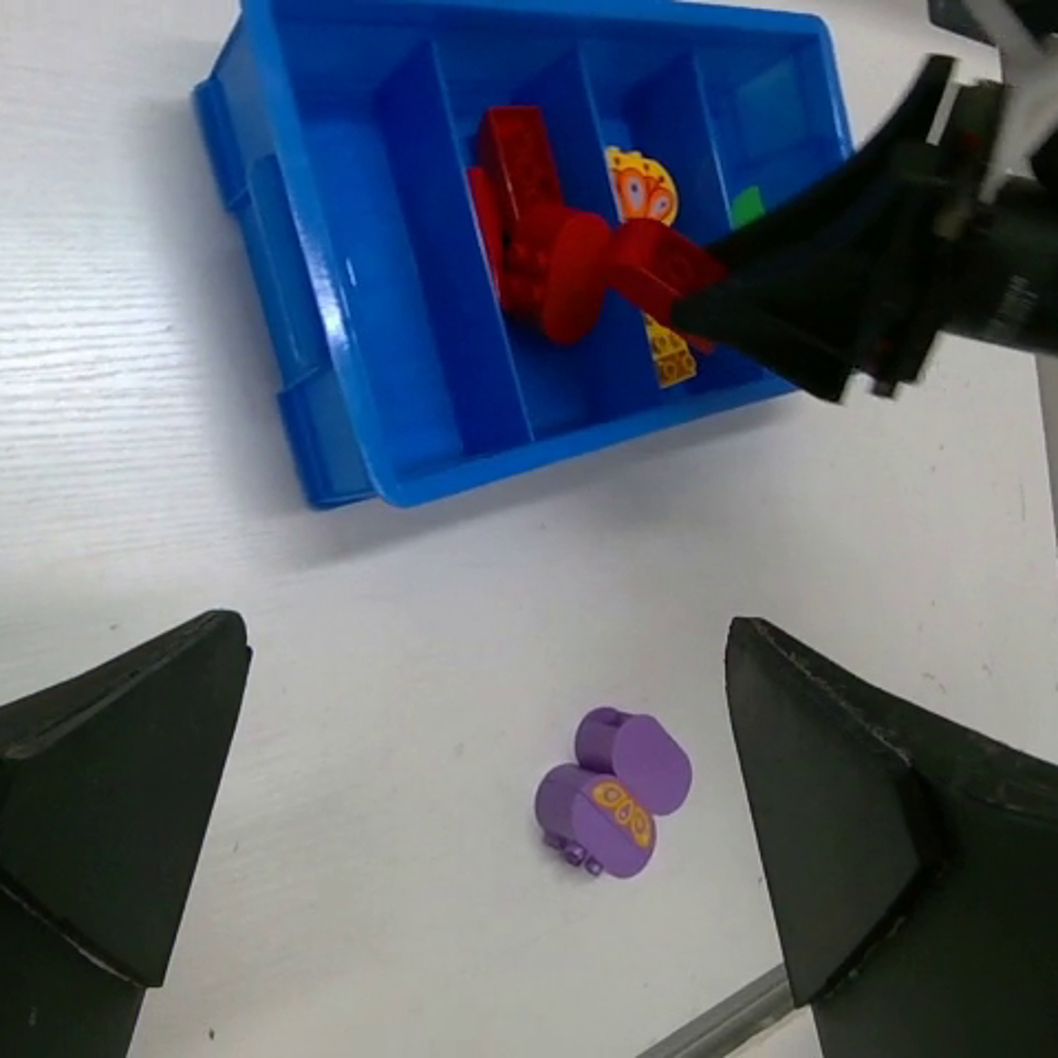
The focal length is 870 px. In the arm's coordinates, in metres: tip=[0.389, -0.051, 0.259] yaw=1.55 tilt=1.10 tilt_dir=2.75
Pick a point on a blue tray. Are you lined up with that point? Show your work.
Blue tray: pixel (340, 109)
Spot straight below the gripper: (152, 625)
Error right in the image ≈ 0.068 m
Error up in the image ≈ 0.236 m
Image right, in the arm's axes = (cos(yaw), sin(yaw)) = (cos(1.55), sin(1.55)) = (0.021, 1.000)
Image up, in the arm's axes = (-sin(yaw), cos(yaw)) = (-1.000, 0.021)
Move = error right × image right + error up × image up = 0.068 × (0.021, 1.000) + 0.236 × (-1.000, 0.021) = (-0.235, 0.073) m
Target = tip + move = (0.389, -0.051) + (-0.235, 0.073) = (0.154, 0.022) m
Distance to move = √((-0.235)² + 0.073²) = 0.246 m
Lined up (within 0.02 m)? 0.246 ≥ 0.02, so no
